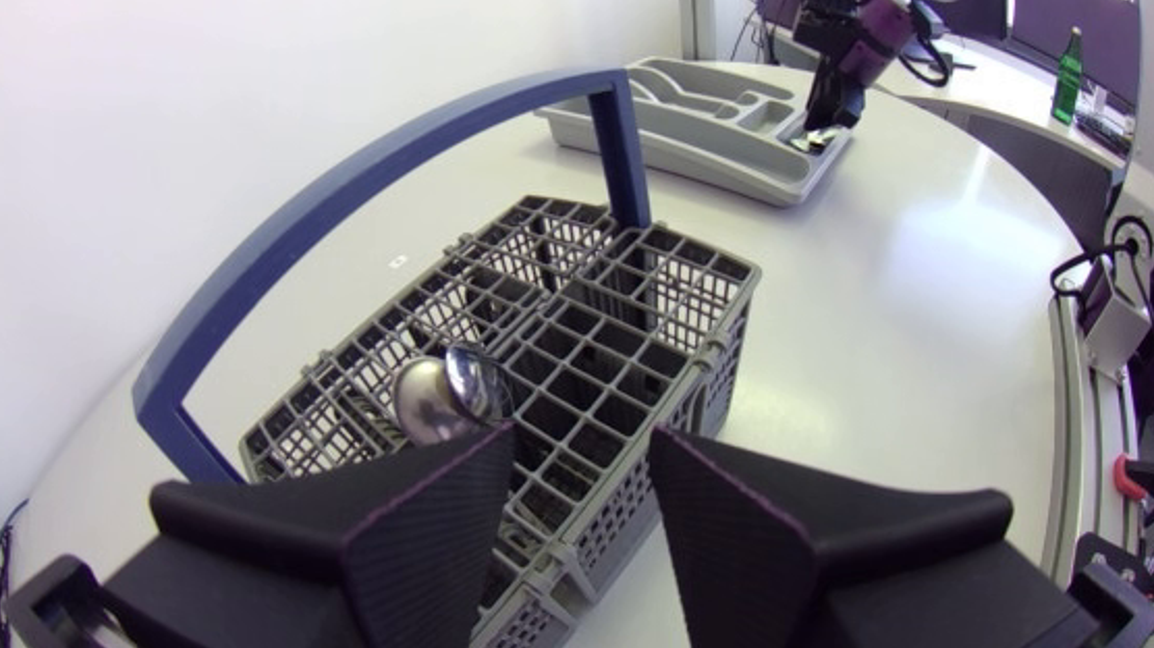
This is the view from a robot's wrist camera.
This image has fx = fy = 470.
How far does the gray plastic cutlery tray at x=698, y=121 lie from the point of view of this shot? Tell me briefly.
Looks like 508 mm.
